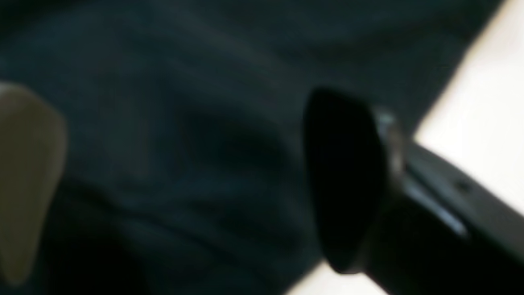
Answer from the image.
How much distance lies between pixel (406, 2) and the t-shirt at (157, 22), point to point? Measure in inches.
3.6 in
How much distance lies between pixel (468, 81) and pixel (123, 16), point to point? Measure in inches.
4.7 in
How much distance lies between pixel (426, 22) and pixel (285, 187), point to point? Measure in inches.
3.2 in
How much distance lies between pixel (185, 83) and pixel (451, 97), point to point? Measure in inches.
3.5 in
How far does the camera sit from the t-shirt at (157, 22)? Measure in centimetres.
14.7 cm
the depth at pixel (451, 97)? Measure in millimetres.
164 mm
